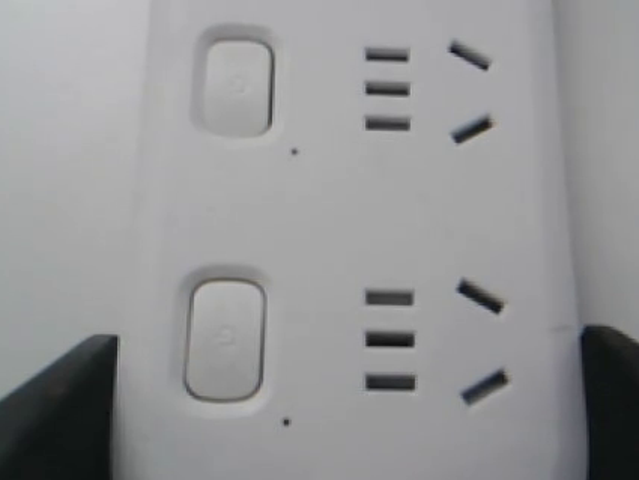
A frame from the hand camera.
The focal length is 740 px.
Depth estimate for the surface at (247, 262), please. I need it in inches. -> It's roughly 4.2 inches from the lens.
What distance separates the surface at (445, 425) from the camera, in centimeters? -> About 10.1 centimeters from the camera.
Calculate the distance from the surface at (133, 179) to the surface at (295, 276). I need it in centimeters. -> The distance is about 5.1 centimeters.
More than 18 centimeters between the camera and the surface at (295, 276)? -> no
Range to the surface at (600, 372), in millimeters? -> I'd estimate 106 millimeters.
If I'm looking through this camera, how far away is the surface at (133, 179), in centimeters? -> About 14.2 centimeters.
